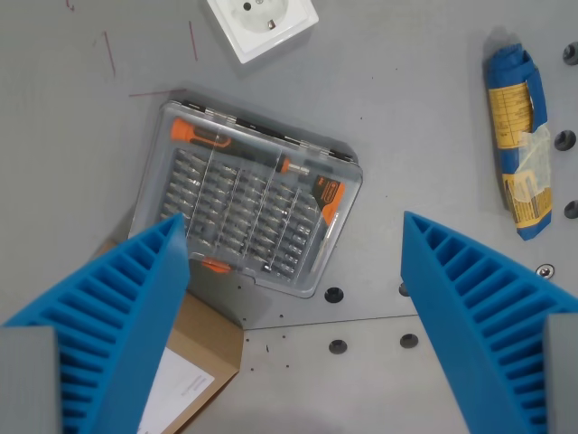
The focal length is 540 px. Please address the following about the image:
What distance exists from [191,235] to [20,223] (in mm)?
152

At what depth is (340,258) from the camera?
0.50m

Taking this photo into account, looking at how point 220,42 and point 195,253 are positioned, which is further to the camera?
point 195,253

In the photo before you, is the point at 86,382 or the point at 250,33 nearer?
the point at 86,382

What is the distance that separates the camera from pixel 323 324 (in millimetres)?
531

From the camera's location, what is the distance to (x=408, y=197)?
1.563 ft

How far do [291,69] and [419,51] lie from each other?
3.94 inches

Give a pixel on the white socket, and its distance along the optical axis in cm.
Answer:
(261, 24), 38.1 cm

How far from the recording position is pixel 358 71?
431mm

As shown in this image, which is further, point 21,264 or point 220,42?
point 21,264

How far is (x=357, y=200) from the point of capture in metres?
0.48

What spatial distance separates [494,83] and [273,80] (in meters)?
0.17

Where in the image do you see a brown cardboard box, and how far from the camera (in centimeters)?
(194,371), 47.3 centimeters

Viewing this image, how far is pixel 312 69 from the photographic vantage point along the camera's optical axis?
430 millimetres

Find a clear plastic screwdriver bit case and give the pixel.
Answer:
[248,209]

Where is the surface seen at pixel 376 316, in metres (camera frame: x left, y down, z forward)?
(-0.081, 0.090, 0.527)

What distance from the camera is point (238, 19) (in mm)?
374

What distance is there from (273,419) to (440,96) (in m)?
0.37

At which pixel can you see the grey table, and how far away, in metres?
(405, 117), 0.447 metres

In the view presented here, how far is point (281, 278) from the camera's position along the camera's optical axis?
0.48 metres

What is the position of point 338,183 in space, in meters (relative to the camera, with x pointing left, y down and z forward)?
(-0.038, -0.032, 0.444)
